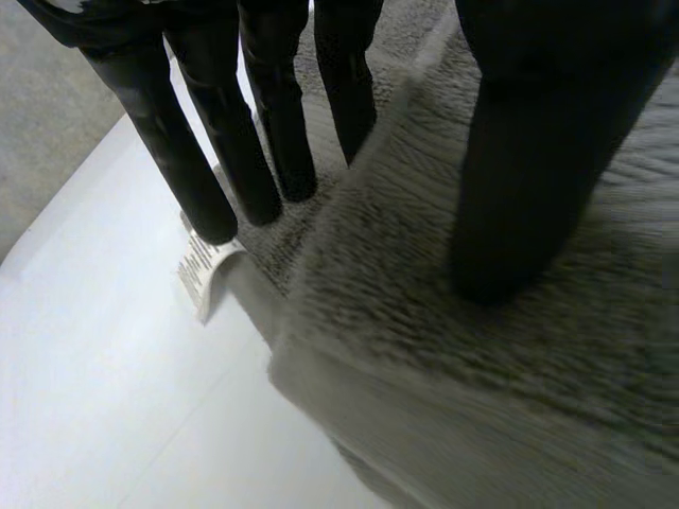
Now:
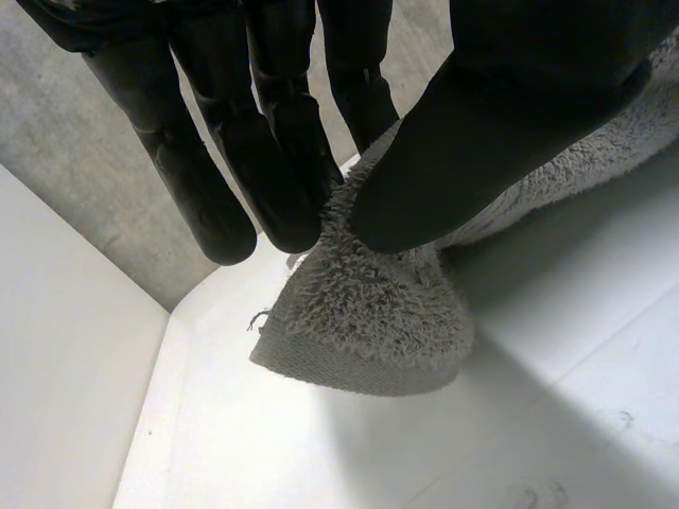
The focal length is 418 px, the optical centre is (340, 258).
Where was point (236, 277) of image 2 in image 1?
[62, 213]
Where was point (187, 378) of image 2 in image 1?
[21, 330]
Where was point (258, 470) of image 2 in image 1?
[100, 389]
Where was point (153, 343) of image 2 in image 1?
out of view
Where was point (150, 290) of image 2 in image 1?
out of view
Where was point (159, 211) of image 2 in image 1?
out of view
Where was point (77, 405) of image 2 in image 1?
out of view
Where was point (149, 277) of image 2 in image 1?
out of view
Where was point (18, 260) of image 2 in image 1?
out of view
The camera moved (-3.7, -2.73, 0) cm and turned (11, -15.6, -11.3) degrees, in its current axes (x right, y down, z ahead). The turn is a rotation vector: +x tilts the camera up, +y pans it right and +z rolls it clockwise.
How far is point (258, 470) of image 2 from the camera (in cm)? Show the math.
In image 1: (100, 389)
Lens distortion: small
Without the rotation = (100, 389) rotated by (-11, 15.6, 11.3) degrees = (196, 424)
Shift in x = 196 - 258 = -62 px
Pixels from centre = 196 - 340 = -144 px
Depth = (focal length * move right - pixels from centre * move ahead) / shift = (418 * (-3.7) - (-144) * 0) / (-62) = (-1546.6 - 0) / (-62) = -1546.6 / (-62) = 24.9 cm
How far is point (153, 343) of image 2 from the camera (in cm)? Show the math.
In image 1: out of view, so can't triangulate
Estimated depth: about 55.6 cm
